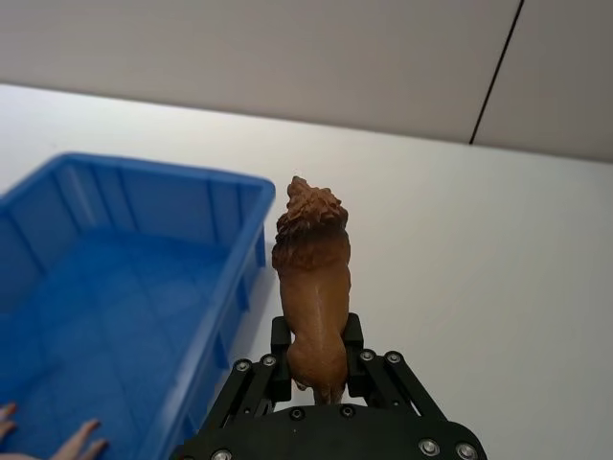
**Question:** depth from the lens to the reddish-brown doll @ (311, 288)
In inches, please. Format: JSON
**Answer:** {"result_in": 6.0}

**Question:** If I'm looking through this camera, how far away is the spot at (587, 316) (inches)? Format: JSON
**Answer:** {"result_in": 11.8}

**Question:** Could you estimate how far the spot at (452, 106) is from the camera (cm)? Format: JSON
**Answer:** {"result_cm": 48.0}

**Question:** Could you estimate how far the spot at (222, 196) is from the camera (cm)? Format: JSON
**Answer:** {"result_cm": 29.1}

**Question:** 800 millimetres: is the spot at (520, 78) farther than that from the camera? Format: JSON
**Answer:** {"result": false}

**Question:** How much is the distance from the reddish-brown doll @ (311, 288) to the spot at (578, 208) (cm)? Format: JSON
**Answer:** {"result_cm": 39.2}

